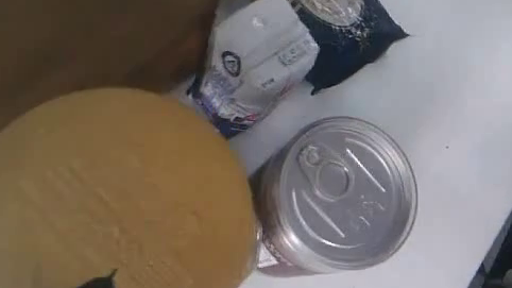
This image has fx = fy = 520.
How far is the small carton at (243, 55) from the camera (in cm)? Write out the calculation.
True size ≈ 5.3 cm
Endpoints: (217, 27), (283, 97)
Size in pixels = sqrt((283 - 217)^2 + (97 - 27)^2) = 96 px
Distance from the camera = focal length * true size / size in pixels = 520 * 5.3 / 96 = 28.7 cm
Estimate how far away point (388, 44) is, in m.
0.398
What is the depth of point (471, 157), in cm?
42.4
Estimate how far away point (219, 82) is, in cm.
28.5
